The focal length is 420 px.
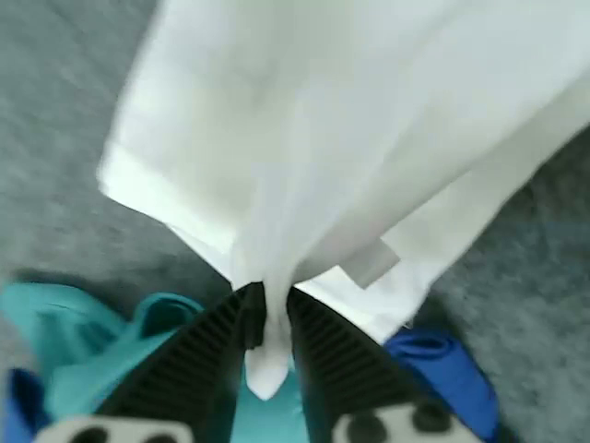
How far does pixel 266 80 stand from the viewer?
16.0 cm

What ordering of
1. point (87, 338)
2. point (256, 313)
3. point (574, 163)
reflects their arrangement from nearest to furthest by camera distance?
point (256, 313), point (574, 163), point (87, 338)

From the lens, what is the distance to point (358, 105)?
14.9cm

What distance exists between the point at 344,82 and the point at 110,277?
14.8 centimetres

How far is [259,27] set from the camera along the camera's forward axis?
0.534 ft

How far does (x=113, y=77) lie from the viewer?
185 mm

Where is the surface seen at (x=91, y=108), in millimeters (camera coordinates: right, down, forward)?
(-92, -52, 191)

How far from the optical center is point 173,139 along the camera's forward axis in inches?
7.20

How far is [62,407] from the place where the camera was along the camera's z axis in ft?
0.54

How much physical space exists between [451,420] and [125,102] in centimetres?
17.6

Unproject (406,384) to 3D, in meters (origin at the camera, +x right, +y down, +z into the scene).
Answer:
(0.023, 0.033, 0.086)

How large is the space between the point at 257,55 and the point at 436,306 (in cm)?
12.4

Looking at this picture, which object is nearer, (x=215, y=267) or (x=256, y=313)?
(x=256, y=313)

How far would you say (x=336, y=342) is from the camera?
3.98 inches

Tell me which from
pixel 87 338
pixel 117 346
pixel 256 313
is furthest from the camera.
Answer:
pixel 87 338

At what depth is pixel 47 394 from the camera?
181mm

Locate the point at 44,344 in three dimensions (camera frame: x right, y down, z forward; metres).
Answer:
(-0.124, 0.061, 0.209)

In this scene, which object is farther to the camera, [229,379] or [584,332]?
[584,332]

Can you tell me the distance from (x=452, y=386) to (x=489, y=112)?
0.324 ft

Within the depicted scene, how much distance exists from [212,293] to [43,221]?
0.316 ft

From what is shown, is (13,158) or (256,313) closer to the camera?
(256,313)

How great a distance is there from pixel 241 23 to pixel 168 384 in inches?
5.34

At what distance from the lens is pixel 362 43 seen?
149 mm
